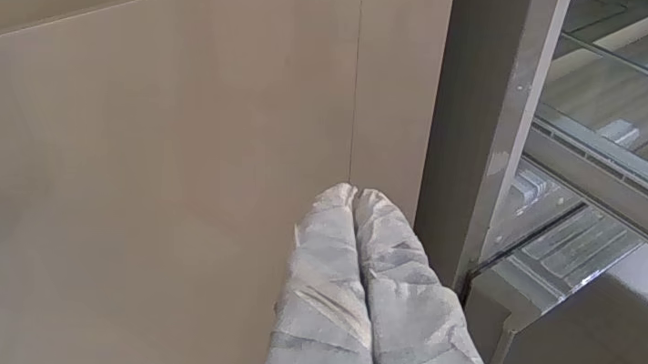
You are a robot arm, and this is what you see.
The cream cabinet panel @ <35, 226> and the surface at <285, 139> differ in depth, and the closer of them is the cream cabinet panel @ <35, 226>.
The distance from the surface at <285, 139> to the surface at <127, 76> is 8.8 cm.
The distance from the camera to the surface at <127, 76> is 21.3 cm.
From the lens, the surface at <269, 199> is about 29.7 cm away.
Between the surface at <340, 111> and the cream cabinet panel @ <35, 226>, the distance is 14.9 cm.
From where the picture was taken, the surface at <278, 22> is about 24.3 cm away.
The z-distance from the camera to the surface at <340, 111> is 29.6 cm.
